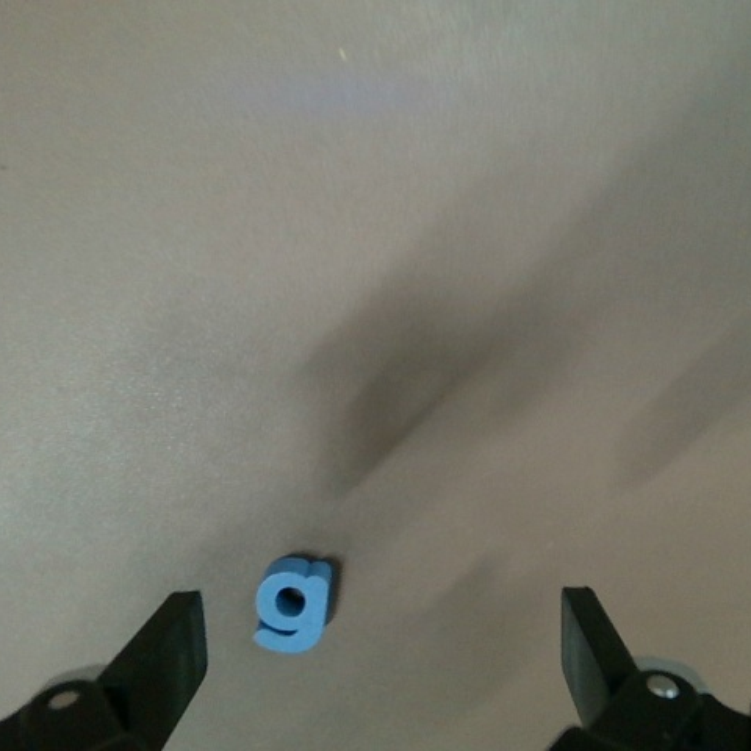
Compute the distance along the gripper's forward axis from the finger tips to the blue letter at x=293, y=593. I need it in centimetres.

4.5 centimetres

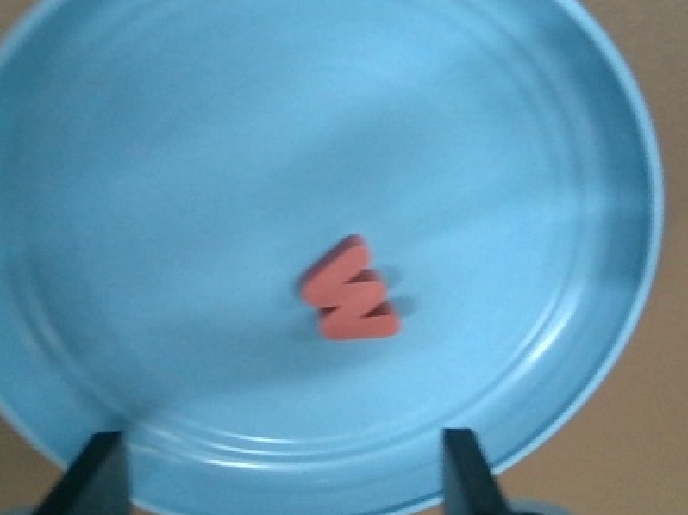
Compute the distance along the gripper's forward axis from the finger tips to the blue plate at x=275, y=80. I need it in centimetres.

2.6 centimetres

